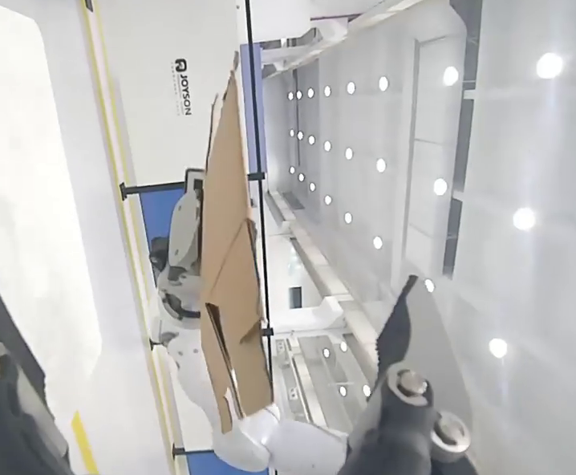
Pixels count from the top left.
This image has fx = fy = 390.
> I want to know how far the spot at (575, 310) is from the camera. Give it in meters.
3.96m
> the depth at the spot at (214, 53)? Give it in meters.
2.81m
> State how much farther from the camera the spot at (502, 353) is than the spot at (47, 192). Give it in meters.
4.20m
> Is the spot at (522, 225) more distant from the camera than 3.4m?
Yes
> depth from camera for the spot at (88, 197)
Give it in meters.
2.27m
